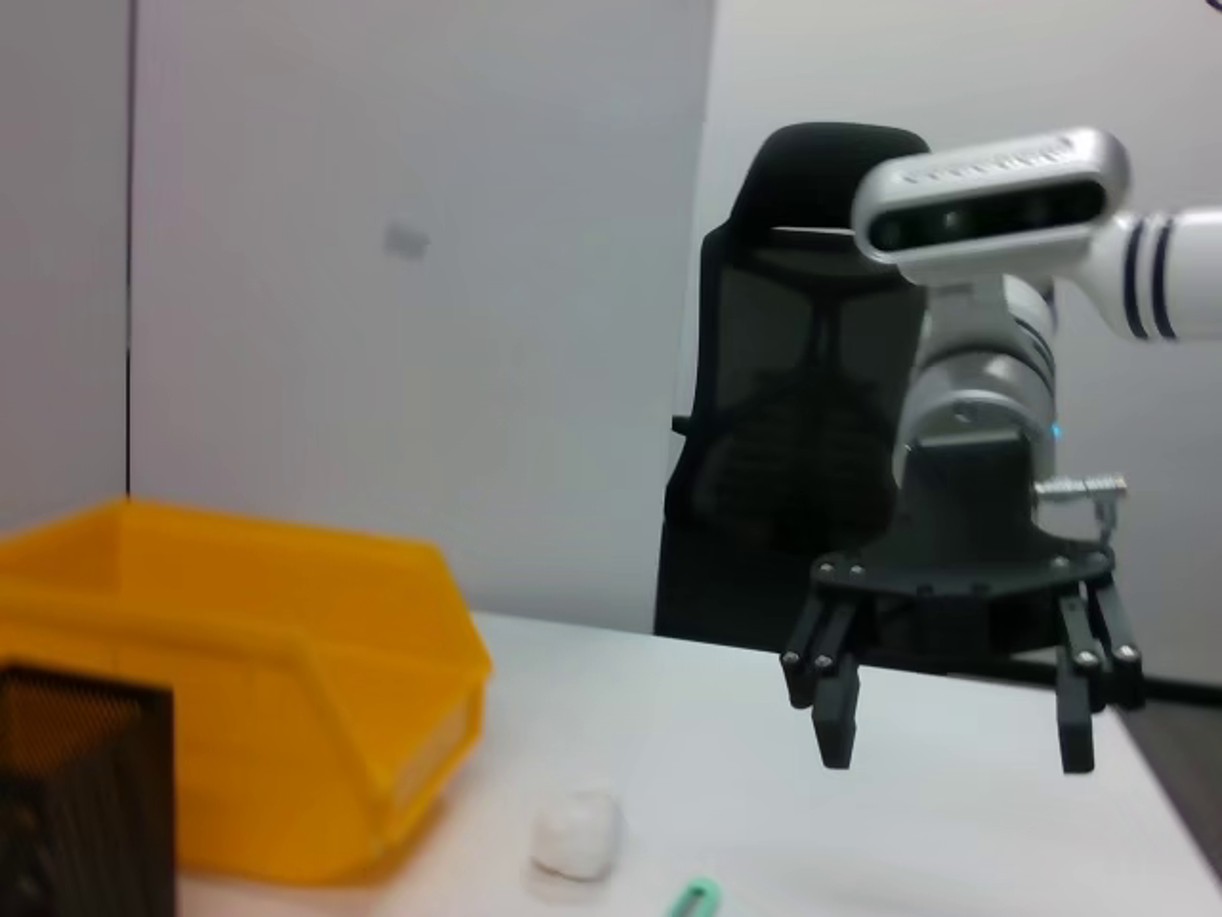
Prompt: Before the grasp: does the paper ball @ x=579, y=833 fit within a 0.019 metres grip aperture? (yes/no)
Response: no

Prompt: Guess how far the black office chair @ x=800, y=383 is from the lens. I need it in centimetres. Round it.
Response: around 216 centimetres

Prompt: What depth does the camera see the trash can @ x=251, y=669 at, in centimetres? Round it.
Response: around 47 centimetres

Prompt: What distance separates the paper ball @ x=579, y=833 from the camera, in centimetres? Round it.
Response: around 51 centimetres

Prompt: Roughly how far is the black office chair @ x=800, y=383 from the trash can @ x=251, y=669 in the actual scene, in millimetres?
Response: around 1784 millimetres

